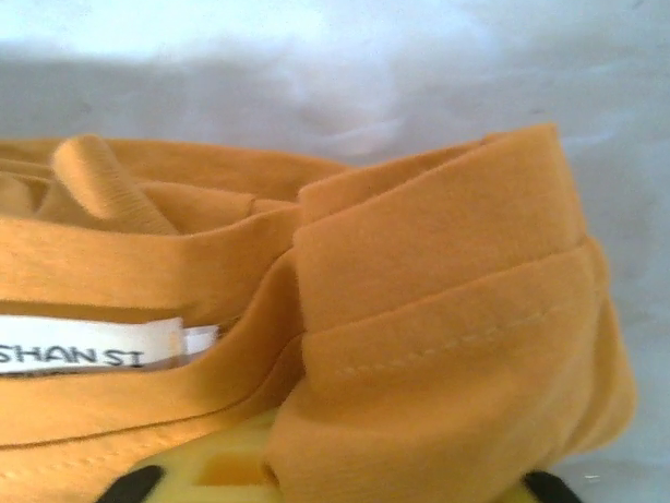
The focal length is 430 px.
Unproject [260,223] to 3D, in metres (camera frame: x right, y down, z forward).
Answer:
(-0.015, -0.006, 0.086)

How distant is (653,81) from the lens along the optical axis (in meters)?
0.077

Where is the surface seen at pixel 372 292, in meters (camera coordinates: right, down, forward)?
(0.006, 0.007, 0.070)

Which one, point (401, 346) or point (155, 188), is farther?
point (155, 188)

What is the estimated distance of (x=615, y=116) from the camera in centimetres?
7.9

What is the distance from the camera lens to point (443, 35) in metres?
0.085

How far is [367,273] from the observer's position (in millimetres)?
71

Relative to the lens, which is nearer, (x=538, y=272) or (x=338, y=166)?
(x=538, y=272)

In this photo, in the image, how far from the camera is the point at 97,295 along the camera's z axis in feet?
0.273

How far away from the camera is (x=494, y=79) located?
8.3 cm

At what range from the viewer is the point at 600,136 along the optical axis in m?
0.080

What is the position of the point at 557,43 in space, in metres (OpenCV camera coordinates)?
(0.042, -0.039, 0.080)

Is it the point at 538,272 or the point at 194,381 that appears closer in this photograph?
the point at 538,272

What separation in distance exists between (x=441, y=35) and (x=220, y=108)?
0.162 ft

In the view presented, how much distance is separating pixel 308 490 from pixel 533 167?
2.32 inches

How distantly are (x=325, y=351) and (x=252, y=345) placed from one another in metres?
0.022

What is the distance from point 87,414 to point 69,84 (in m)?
0.079

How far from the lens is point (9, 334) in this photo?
84 millimetres

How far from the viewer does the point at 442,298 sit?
6.7 centimetres

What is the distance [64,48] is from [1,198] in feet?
0.136
